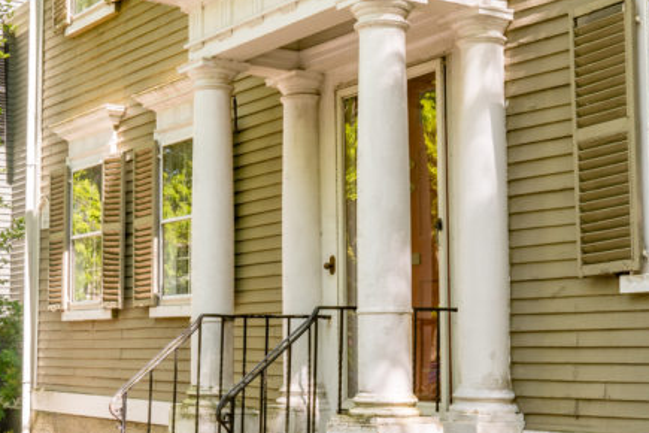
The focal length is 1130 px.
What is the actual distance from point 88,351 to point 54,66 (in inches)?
133

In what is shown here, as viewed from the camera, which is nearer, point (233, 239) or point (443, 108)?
point (443, 108)

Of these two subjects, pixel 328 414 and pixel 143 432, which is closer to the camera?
pixel 328 414

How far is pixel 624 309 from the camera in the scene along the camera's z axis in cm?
632

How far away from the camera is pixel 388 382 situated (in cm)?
647

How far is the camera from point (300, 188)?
27.8ft

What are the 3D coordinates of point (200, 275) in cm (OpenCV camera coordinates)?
(-94, 45, 852)

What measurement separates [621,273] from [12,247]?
13164 millimetres

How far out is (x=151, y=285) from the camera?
412 inches

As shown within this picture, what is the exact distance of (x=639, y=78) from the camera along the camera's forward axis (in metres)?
6.33

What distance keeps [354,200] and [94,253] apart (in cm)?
431

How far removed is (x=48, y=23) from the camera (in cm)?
1302

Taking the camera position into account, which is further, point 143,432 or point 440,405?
point 143,432

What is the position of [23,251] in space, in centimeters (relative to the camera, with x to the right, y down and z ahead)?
(-480, 56, 1776)

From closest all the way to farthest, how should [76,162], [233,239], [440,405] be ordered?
[440,405] → [233,239] → [76,162]

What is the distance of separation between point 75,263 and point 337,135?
4.70 m

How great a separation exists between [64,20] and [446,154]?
252 inches

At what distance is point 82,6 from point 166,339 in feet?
13.8

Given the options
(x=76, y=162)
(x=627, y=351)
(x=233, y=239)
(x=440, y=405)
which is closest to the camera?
(x=627, y=351)

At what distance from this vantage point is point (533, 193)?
22.6ft

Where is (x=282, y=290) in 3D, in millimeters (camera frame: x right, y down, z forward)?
(-325, 572, 8698)

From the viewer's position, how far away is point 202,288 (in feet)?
27.9

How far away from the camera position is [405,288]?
660 centimetres
